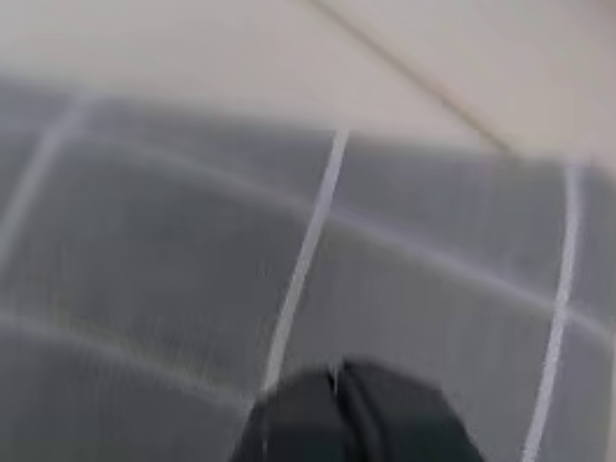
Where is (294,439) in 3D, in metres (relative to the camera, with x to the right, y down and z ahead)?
(-0.001, 0.017, 0.072)

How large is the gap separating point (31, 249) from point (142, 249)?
0.015 m

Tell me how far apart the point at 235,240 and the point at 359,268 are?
18mm

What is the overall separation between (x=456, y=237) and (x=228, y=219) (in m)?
0.036

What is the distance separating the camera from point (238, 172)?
0.140m

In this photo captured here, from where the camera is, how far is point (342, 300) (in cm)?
12.7

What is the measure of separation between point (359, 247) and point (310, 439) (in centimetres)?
6.6

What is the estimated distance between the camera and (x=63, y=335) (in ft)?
0.369

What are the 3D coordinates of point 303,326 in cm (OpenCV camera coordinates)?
(-0.1, 1.3, 12.2)

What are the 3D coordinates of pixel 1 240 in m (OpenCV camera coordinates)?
(-0.041, 0.001, 0.122)

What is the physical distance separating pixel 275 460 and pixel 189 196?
0.233 ft

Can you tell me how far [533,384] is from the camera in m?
0.130

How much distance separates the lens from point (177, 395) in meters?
0.110

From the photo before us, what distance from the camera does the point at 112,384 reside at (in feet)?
0.358

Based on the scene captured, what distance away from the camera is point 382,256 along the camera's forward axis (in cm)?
13.6

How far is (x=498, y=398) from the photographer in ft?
0.409

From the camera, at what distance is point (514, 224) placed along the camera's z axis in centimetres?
15.3
